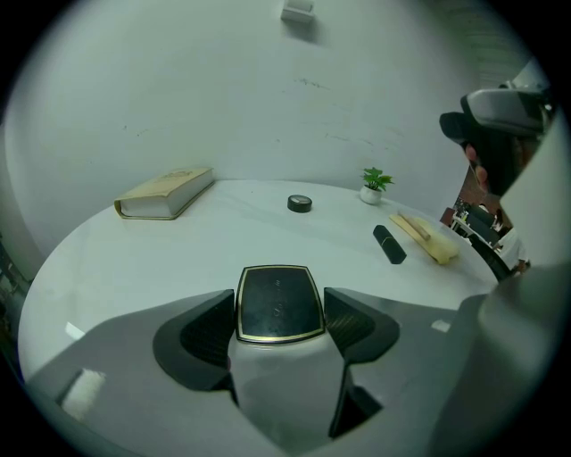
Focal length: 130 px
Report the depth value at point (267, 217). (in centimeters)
23.7 centimeters.
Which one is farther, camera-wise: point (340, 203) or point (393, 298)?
Point (340, 203).
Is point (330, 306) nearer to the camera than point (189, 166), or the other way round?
Point (330, 306).
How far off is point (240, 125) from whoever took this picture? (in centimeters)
32.2 centimeters.
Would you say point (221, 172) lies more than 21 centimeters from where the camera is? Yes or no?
Yes.
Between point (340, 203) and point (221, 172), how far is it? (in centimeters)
36.4 centimeters.
